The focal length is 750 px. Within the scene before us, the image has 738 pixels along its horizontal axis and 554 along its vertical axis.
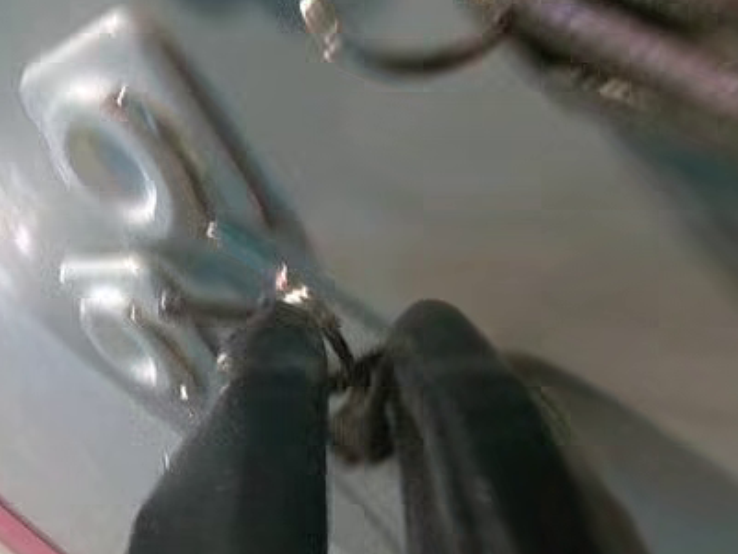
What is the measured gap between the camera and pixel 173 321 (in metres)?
0.158

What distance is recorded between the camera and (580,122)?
7.9cm

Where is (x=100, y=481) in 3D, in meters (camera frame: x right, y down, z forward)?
(-0.118, 0.090, 0.317)

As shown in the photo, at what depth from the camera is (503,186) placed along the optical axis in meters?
0.090

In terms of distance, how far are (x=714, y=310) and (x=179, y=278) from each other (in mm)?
103

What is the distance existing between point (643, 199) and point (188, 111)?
0.065m

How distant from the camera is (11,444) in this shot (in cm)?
39.0

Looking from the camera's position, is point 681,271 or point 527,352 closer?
point 681,271

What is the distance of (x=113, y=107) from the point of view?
0.112 meters

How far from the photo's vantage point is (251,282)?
0.454 ft

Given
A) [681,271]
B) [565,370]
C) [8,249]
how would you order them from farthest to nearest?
[8,249] → [565,370] → [681,271]

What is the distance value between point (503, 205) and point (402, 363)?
0.074ft

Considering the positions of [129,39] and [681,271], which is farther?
[129,39]

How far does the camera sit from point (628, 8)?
6.3 centimetres

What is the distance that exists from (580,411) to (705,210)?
0.135 ft

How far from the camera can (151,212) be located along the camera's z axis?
0.125 metres

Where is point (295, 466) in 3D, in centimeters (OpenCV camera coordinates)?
(-0.6, 1.6, 6.4)

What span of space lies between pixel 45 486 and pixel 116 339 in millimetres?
289

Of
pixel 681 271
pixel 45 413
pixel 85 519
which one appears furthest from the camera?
pixel 85 519

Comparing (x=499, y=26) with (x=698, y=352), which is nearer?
(x=499, y=26)

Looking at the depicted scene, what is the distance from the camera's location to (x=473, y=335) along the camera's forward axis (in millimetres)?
93

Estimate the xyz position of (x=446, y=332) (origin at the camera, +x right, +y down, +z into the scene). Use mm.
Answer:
(9, 7, 93)
